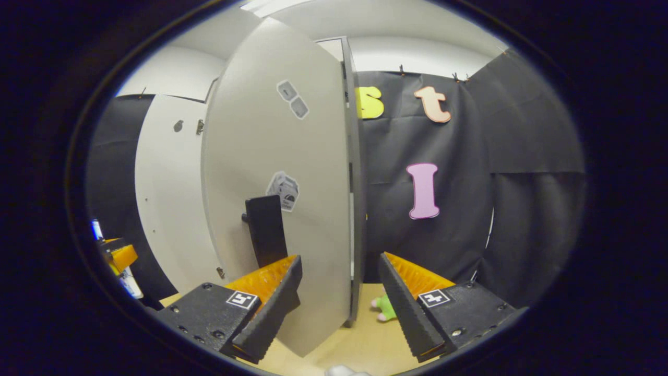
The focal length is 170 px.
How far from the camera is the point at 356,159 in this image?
29.7 cm

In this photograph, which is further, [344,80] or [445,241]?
[445,241]

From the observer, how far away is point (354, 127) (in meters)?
0.29

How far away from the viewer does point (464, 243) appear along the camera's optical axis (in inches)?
27.24

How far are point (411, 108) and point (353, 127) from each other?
27.21 inches

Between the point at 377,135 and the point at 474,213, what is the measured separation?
720 mm

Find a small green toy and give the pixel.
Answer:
(383, 308)

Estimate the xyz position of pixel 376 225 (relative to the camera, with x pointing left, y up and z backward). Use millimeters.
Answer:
(-204, -186, -803)

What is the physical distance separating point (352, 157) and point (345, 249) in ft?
0.65

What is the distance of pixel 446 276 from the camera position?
734mm

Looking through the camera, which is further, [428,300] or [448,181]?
[448,181]

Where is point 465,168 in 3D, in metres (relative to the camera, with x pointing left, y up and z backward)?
(-0.681, 0.143, -0.668)

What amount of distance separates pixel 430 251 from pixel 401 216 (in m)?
0.30

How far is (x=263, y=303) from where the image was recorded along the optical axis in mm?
70

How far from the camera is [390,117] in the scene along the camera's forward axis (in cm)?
75.9

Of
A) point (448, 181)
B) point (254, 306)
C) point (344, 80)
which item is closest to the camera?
point (254, 306)

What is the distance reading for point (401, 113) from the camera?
74.4 centimetres

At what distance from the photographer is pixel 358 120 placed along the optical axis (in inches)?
11.50
